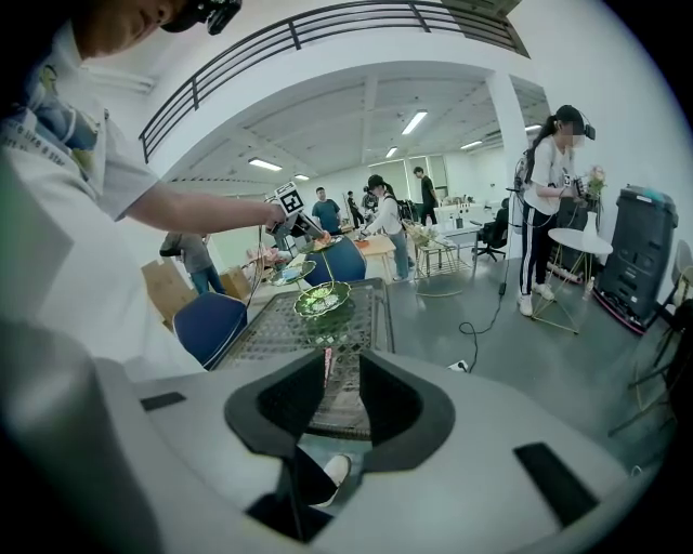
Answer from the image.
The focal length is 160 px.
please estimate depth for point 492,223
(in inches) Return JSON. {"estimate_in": 75.0}
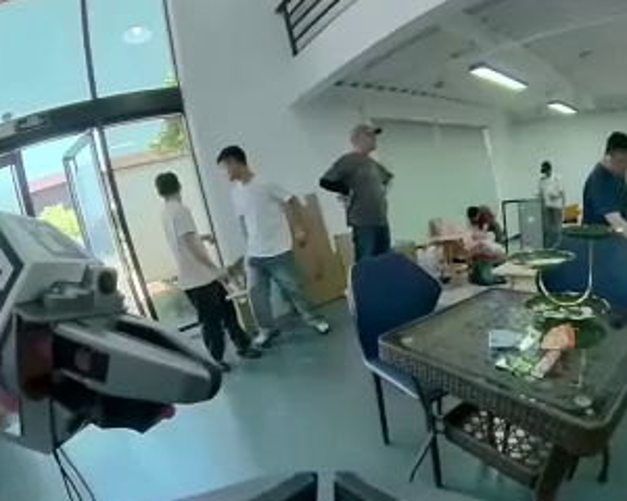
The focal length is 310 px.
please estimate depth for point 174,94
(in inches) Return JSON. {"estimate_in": 136.8}
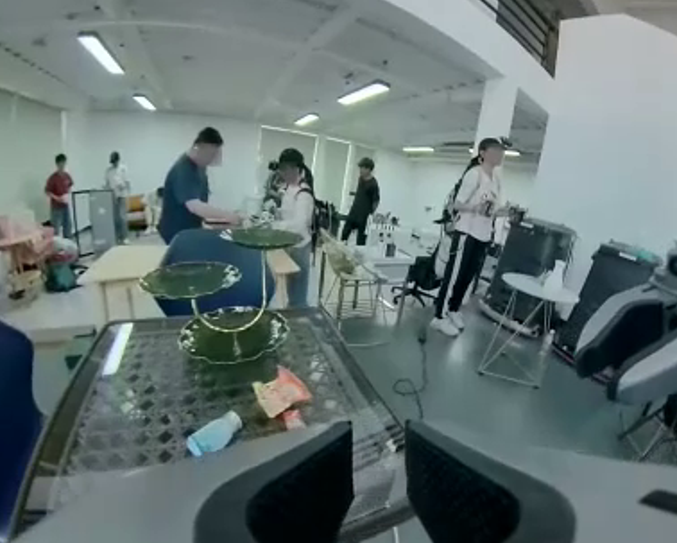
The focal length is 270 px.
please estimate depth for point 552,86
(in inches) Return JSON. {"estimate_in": 87.9}
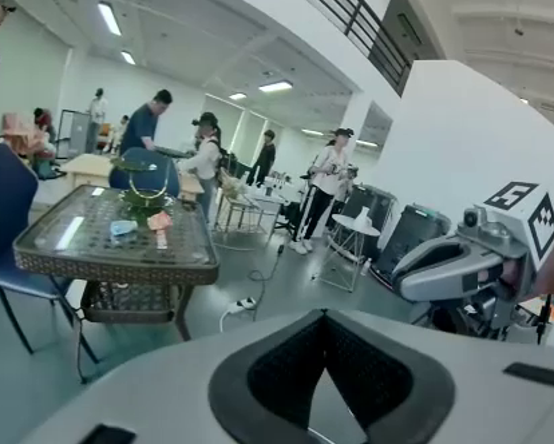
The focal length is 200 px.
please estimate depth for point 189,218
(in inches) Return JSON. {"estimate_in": 36.5}
